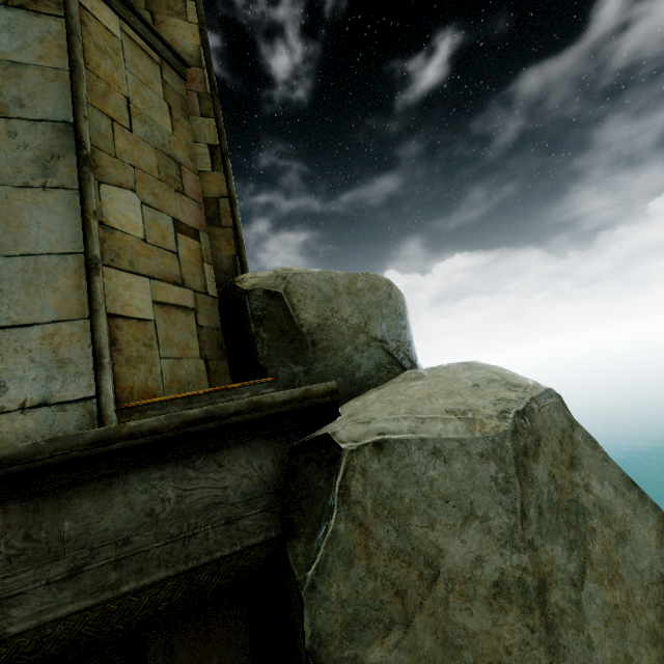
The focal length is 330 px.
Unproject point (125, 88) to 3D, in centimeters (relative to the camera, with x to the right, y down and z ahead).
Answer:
(-224, -263, 359)

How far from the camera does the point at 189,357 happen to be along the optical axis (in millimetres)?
3418

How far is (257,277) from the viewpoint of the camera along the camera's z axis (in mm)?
3586

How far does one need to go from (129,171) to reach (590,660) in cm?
543

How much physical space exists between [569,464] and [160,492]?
10.2 feet

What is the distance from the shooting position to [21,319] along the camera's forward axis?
230 centimetres

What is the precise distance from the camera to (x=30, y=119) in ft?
8.66

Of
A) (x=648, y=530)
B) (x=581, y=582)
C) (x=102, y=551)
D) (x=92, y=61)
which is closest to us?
(x=102, y=551)

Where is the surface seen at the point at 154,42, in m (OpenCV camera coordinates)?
(-2.25, -3.67, 4.20)

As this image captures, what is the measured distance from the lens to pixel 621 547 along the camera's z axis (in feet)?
8.37

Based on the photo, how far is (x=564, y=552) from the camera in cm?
235

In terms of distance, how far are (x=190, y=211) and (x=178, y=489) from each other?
124 inches

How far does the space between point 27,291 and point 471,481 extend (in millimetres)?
3359

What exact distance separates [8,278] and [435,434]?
125 inches

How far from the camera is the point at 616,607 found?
7.76 feet

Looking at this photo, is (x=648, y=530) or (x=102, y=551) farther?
(x=648, y=530)

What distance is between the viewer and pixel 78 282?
2482 millimetres

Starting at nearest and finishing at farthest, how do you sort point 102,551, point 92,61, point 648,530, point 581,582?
point 102,551, point 581,582, point 648,530, point 92,61

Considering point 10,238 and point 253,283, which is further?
point 253,283

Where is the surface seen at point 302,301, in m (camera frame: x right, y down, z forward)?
(-0.31, -0.32, 3.46)

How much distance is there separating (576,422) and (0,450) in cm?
414

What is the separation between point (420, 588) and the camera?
2031 mm
